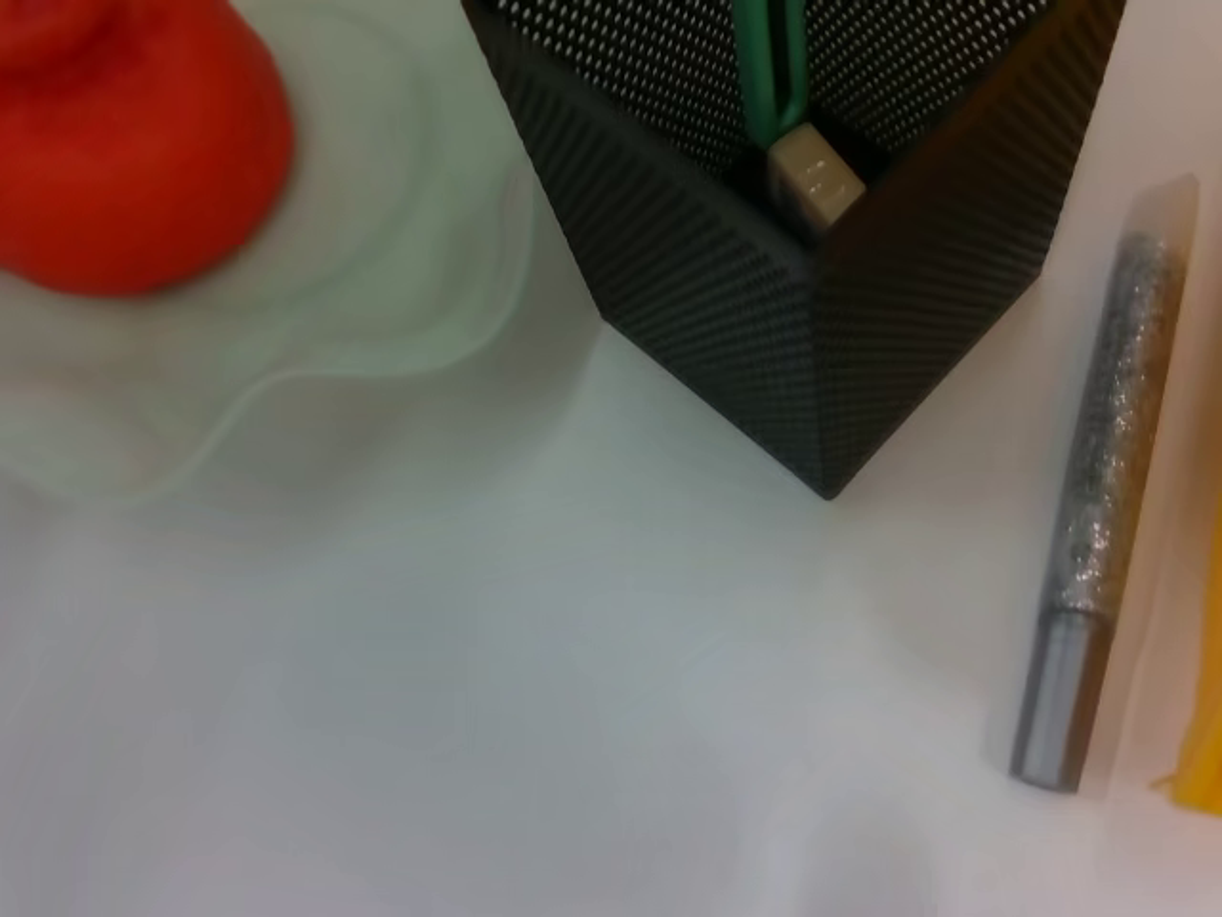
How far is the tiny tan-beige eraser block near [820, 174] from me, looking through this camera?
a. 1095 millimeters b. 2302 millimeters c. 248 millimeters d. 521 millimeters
c. 248 millimeters
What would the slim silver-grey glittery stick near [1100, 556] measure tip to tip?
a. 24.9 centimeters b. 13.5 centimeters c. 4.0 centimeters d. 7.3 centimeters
b. 13.5 centimeters
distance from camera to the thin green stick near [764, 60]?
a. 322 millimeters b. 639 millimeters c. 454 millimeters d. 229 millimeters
d. 229 millimeters
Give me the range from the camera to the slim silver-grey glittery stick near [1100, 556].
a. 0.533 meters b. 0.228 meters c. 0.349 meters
b. 0.228 meters
